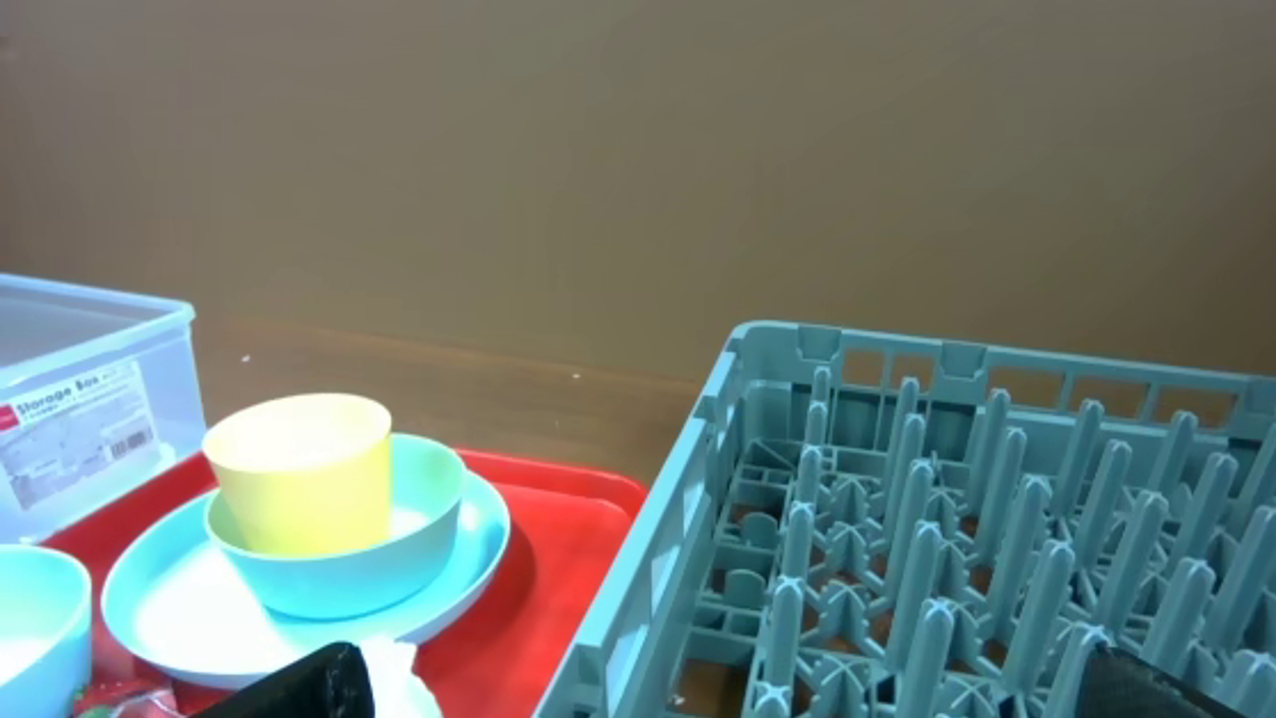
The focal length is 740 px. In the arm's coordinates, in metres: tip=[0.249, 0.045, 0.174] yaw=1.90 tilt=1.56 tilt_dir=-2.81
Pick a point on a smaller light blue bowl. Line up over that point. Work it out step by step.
Smaller light blue bowl: at (42, 575)
Spot straight below the gripper: below the picture
Gap right in the picture ≈ -0.284 m
Gap up in the picture ≈ 0.180 m
Picture right, in the arm's axes = (cos(yaw), sin(yaw)) = (cos(1.90), sin(1.90)) = (-0.323, 0.946)
Picture up, in the arm's axes = (-sin(yaw), cos(yaw)) = (-0.946, -0.323)
Move = gap right · picture right + gap up · picture up = -0.284 · (-0.323, 0.946) + 0.180 · (-0.946, -0.323) = (-0.079, -0.327) m
Goal = tip + move = (0.249, 0.045) + (-0.079, -0.327) = (0.170, -0.282) m
Distance to move = √((-0.079)² + (-0.327)²) = 0.336 m
Lined up to begin with (within 0.02 m)? 0.336 ≥ 0.02, so no
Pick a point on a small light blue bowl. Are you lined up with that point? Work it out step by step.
Small light blue bowl: at (328, 586)
Spot straight below the gripper: below the picture
Gap right in the picture ≈ -0.167 m
Gap up in the picture ≈ 0.189 m
Picture right, in the arm's axes = (cos(yaw), sin(yaw)) = (cos(1.90), sin(1.90)) = (-0.323, 0.946)
Picture up, in the arm's axes = (-sin(yaw), cos(yaw)) = (-0.946, -0.323)
Move = gap right · picture right + gap up · picture up = -0.167 · (-0.323, 0.946) + 0.189 · (-0.946, -0.323) = (-0.125, -0.219) m
Goal = tip + move = (0.249, 0.045) + (-0.125, -0.219) = (0.124, -0.174) m
Distance to move = √((-0.125)² + (-0.219)²) = 0.252 m
Lined up (within 0.02 m)? 0.252 ≥ 0.02, so no
